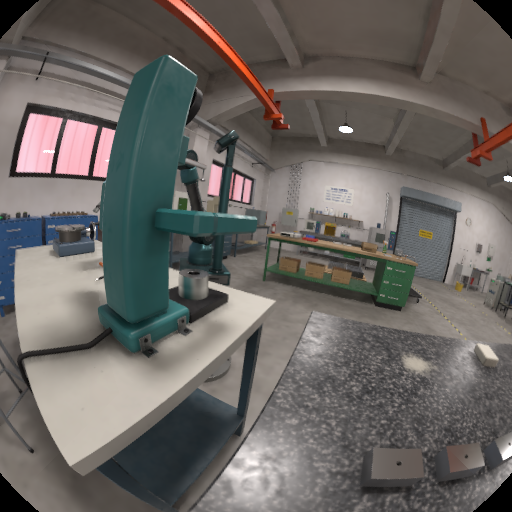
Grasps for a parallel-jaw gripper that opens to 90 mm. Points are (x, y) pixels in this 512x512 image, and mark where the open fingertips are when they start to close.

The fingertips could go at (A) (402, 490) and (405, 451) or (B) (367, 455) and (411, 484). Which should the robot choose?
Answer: A

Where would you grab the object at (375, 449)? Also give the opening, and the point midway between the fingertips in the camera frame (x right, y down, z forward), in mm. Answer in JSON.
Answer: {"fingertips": [[384, 497], [392, 447]], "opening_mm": 87, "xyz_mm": [173, 277, 108]}

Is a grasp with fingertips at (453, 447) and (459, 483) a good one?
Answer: Yes

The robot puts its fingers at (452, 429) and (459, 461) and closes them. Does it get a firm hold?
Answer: No

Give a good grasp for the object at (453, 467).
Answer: [[434, 450], [452, 486]]

